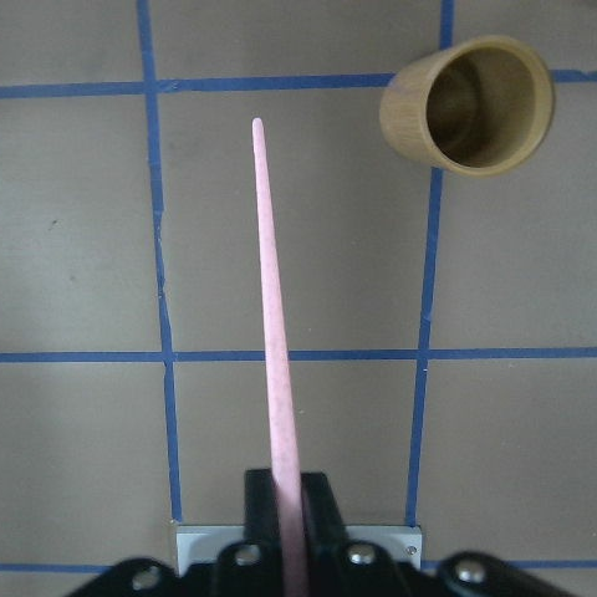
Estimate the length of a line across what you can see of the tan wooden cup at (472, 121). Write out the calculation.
Actual size ~ 8.2 cm
Edges: (446, 50), (493, 174)
Size in the image = sqrt((493 - 446)**2 + (174 - 50)**2) = 133 px
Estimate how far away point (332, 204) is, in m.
0.496
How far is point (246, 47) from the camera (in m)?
0.462
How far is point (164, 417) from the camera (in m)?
0.566
